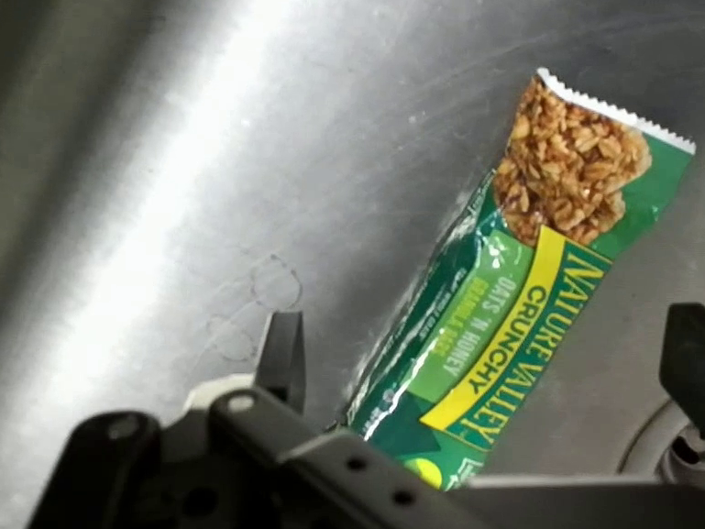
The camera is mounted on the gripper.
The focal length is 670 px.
**Question:** How far into the scene is pixel (653,301), counting from the camera? Answer in a sentence.
**Answer:** The photo places pixel (653,301) at a depth of 21 centimetres.

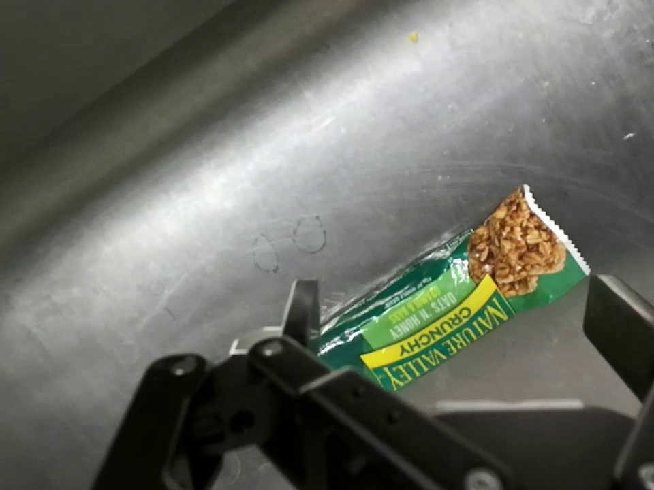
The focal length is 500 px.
**Question:** How far into the scene is pixel (376,99), counting from the camera? Answer in a sentence.
**Answer:** The photo places pixel (376,99) at a depth of 22 centimetres.

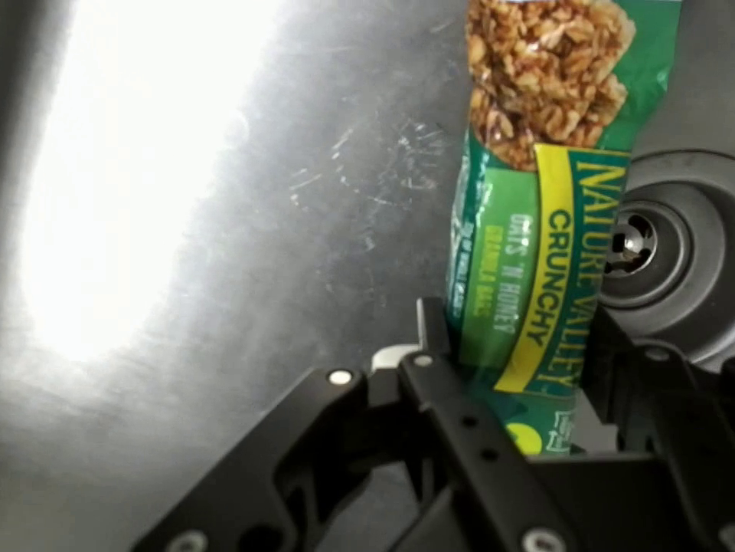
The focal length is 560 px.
**Question:** How far into the scene is pixel (212,309), counting from the camera? Answer in a sentence.
**Answer:** The photo places pixel (212,309) at a depth of 24 centimetres.

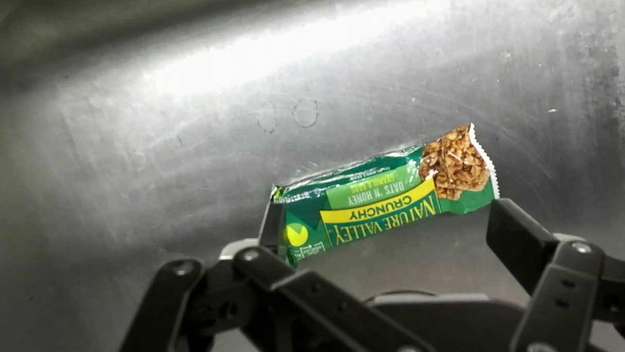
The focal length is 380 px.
**Question:** How far into the scene is pixel (488,24), counting from the camera? Answer in a sentence.
**Answer:** The photo places pixel (488,24) at a depth of 22 centimetres.

